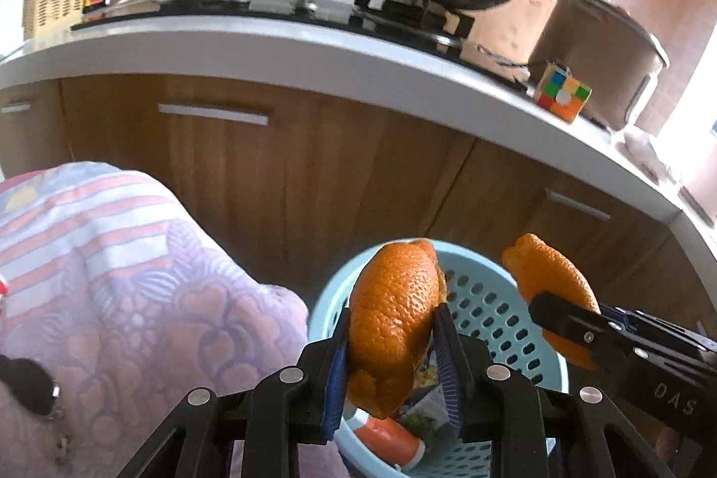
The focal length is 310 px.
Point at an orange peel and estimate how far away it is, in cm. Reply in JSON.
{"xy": [391, 314], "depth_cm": 10.3}
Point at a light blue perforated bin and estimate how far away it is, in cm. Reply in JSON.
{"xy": [517, 324], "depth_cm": 34.9}
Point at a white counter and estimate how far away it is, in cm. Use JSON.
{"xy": [345, 51], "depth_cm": 24.3}
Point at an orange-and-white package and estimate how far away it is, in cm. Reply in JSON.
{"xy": [391, 440], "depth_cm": 31.1}
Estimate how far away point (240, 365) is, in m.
0.156
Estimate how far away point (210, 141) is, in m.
0.307
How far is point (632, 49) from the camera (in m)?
0.351
